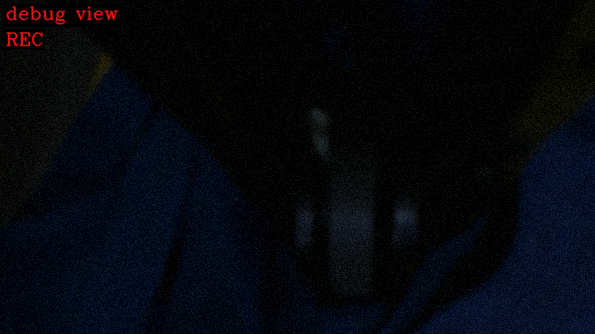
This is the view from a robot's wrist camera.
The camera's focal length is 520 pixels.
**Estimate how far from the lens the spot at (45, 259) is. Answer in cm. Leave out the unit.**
16.9

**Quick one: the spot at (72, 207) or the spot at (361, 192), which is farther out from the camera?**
spot at (72, 207)

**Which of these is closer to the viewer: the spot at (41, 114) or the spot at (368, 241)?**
spot at (368, 241)

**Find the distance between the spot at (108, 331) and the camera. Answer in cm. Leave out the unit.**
15.9

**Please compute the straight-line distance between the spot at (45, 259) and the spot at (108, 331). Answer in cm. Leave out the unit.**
3.1

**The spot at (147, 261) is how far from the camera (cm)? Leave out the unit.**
15.0

